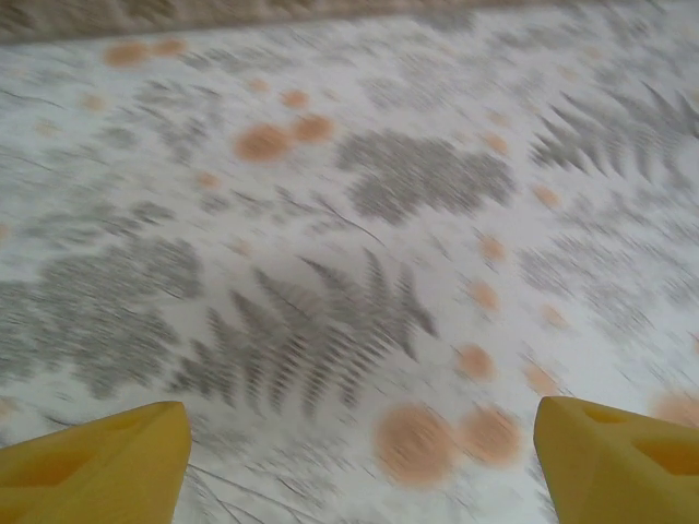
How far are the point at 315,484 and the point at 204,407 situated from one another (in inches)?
2.85

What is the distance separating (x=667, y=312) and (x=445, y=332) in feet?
0.449

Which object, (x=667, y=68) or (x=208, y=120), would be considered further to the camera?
(x=667, y=68)

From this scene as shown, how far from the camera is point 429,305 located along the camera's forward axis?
26.0 cm

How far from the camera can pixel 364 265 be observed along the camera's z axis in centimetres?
27.4

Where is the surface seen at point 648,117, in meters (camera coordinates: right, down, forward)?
(0.237, -0.117, 0.339)

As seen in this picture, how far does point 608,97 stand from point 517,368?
0.840 feet

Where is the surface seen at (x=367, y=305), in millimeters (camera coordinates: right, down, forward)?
(9, 26, 260)

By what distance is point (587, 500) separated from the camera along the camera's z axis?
0.078 m

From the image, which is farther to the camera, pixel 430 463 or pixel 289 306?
pixel 289 306

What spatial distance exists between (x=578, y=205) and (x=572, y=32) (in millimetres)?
210

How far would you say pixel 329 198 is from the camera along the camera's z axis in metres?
0.302

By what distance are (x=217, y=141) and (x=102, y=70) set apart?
0.151m

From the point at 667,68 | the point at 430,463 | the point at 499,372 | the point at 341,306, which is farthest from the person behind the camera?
the point at 667,68

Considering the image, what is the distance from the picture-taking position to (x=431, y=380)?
0.778 feet

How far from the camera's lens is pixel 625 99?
1.147 feet

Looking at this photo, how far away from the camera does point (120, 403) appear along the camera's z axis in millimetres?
233

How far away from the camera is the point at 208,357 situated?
246 mm

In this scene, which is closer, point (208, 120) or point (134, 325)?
point (134, 325)

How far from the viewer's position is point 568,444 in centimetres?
8.3

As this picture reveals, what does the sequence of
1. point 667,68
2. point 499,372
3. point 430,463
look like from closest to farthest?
point 430,463
point 499,372
point 667,68

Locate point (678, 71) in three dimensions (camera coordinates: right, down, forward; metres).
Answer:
(0.283, -0.166, 0.366)

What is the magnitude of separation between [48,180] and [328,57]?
0.250m
